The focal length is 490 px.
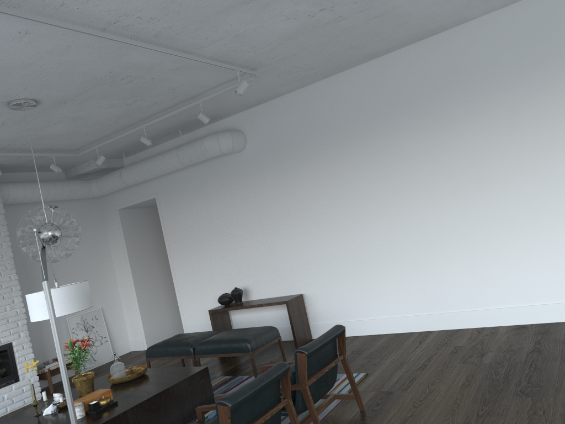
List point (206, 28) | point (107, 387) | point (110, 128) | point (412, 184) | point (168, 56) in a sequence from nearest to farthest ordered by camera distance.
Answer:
point (206, 28), point (168, 56), point (107, 387), point (412, 184), point (110, 128)

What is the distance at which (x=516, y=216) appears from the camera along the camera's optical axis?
16.6ft

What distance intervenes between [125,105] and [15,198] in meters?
2.71

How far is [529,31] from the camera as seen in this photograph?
485 cm

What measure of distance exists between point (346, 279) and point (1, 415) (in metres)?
4.61

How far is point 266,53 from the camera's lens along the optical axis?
4.78 metres

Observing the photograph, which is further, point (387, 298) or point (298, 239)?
point (298, 239)

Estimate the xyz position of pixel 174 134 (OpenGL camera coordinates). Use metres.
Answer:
(-1.60, 1.15, -7.25)

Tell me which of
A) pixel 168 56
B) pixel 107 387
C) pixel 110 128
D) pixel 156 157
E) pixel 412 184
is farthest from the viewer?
pixel 156 157

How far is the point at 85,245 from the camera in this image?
8181 millimetres

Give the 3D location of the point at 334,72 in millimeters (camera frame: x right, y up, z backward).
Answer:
(620, 1681, -5881)

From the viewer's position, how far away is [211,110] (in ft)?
21.0

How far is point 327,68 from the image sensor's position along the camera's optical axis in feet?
18.6

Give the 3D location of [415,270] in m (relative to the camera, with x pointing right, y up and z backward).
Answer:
(1.55, -0.68, -5.69)

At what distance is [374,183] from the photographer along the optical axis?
19.2ft

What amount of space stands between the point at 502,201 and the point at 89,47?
4196 mm

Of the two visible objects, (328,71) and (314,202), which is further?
(314,202)

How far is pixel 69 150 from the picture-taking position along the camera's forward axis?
22.4ft

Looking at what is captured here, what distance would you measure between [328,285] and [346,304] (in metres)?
0.33

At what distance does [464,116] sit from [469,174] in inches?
24.5

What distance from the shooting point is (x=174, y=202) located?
25.1 feet

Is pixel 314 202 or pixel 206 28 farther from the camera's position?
pixel 314 202

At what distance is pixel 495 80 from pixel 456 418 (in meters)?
3.40
